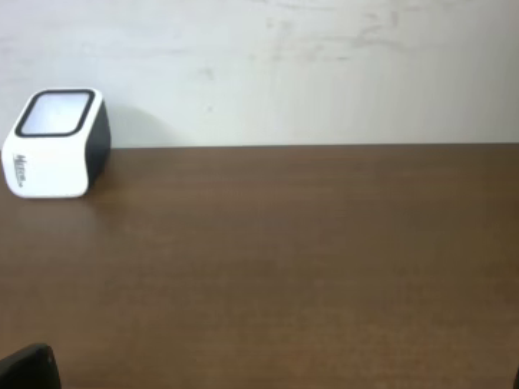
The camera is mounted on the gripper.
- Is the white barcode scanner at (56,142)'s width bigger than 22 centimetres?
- No.
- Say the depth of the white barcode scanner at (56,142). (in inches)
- Roughly 19.3 inches.
